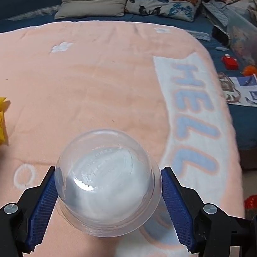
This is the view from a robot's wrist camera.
Q1. For this image, determine the depth of the spot at (97, 171). In m, please.
A1. 0.116

Q2. Depth of the spot at (253, 193) from the viewer, in m?
A2. 0.785

Q3. The spot at (97, 115) and the spot at (186, 4): which is further from the camera?
A3. spot at (186, 4)

